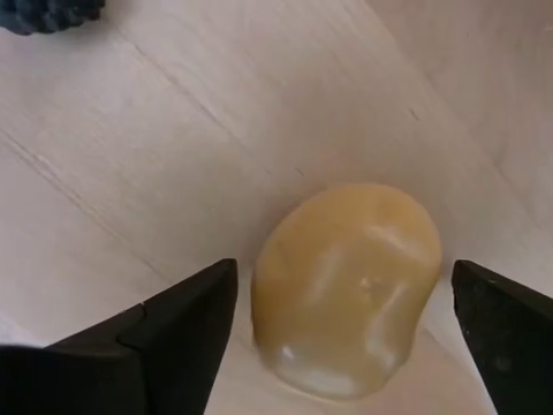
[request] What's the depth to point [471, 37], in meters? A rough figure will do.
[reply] The depth is 0.09 m.
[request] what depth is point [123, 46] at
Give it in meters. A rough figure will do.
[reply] Looks like 0.10 m.
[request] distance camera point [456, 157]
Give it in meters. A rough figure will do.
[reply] Roughly 0.10 m.
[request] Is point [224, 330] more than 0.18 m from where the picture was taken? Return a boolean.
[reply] false
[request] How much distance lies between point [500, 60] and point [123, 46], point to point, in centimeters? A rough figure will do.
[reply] Around 10 cm.
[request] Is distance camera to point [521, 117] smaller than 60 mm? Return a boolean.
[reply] false
